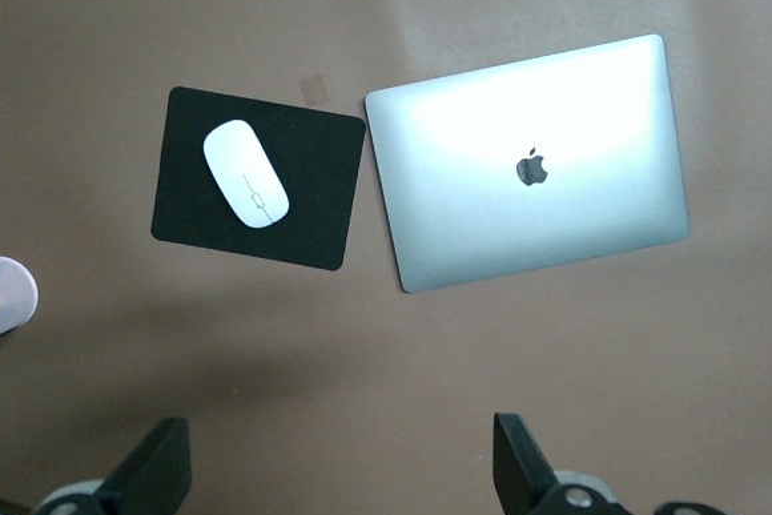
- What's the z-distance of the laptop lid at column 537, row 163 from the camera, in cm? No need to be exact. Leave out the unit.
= 52
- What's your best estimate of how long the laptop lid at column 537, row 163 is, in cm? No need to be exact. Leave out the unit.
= 30
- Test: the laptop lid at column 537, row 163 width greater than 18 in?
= no
